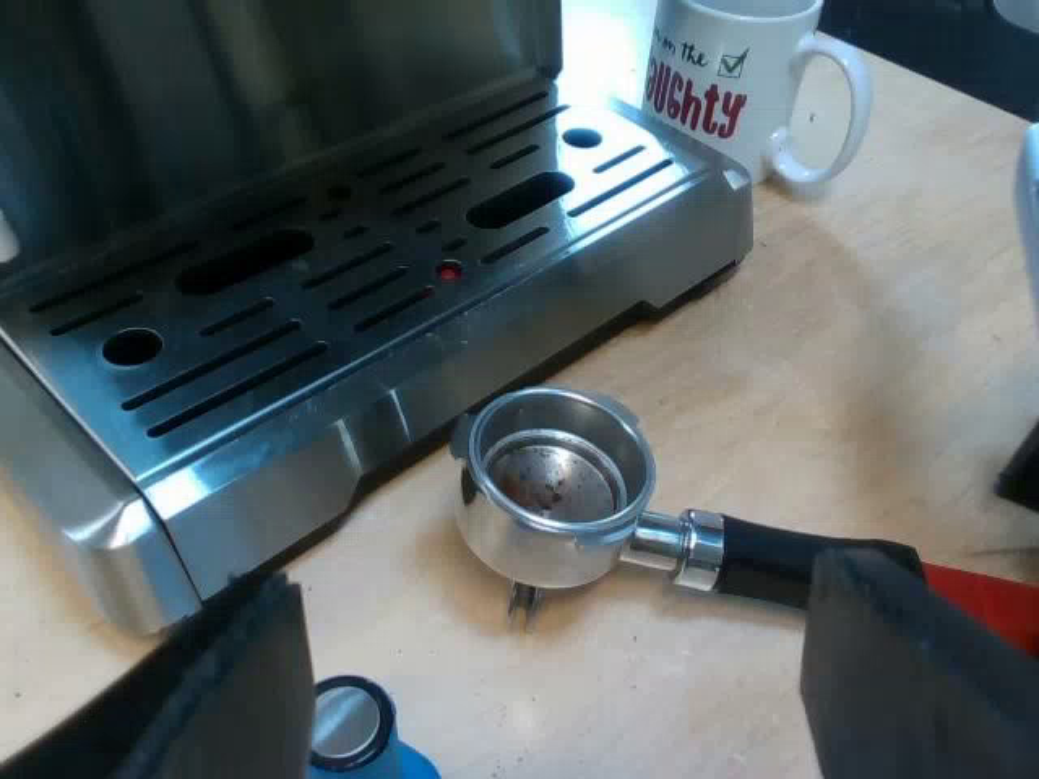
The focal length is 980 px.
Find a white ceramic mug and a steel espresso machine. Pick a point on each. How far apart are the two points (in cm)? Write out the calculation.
White ceramic mug: at (726, 57), depth ~ 47.9 cm
Steel espresso machine: at (301, 228), depth ~ 39.0 cm
Offset in the image plane ~ 21.0 cm
Depth offset = 47.9 - 39.0 = 8.9 cm
Distance = sqrt(offset in the image plane**2 + depth offset**2) = sqrt(21.0**2 + 8.9**2) = 22.8 cm
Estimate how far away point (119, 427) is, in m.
0.308
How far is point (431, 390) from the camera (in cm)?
34.9
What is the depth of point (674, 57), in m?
0.495
